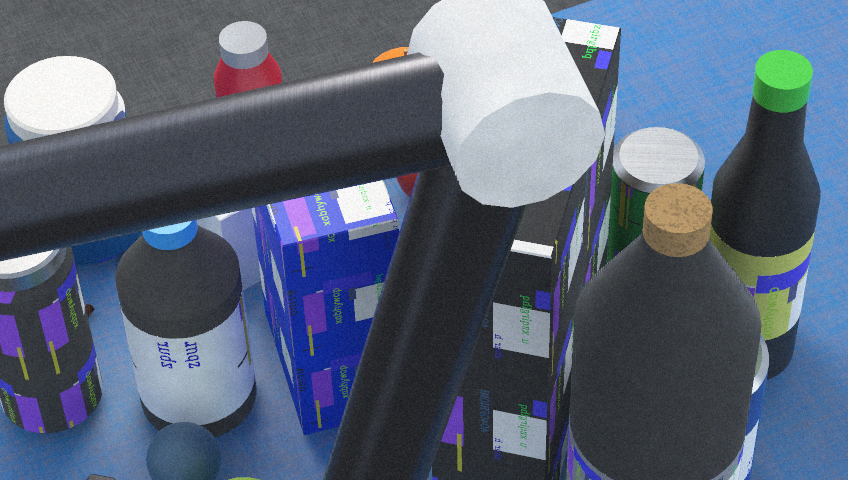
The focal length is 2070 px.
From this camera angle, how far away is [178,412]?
1.20 m

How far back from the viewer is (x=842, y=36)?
144.0 centimetres

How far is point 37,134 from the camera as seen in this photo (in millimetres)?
1228

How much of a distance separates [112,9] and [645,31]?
113.3cm

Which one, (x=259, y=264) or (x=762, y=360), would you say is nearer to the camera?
(x=762, y=360)

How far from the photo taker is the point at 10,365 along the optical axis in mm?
1177

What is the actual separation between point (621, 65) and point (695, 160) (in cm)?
25.8

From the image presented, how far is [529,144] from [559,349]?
13.16 inches

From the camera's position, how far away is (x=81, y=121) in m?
1.23

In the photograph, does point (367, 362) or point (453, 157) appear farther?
point (367, 362)

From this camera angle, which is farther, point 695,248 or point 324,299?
point 324,299

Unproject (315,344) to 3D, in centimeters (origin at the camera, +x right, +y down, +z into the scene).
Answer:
(-6.1, 5.9, 116.5)

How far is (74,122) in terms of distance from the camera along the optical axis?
4.035ft

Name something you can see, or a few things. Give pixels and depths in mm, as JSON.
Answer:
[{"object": "ball", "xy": [183, 453], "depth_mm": 1168}]

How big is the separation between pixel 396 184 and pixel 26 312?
305mm

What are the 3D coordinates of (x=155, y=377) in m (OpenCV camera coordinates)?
(-0.154, 0.079, 1.185)

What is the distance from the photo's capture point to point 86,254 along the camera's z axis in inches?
51.31

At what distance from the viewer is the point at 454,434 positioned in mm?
1120
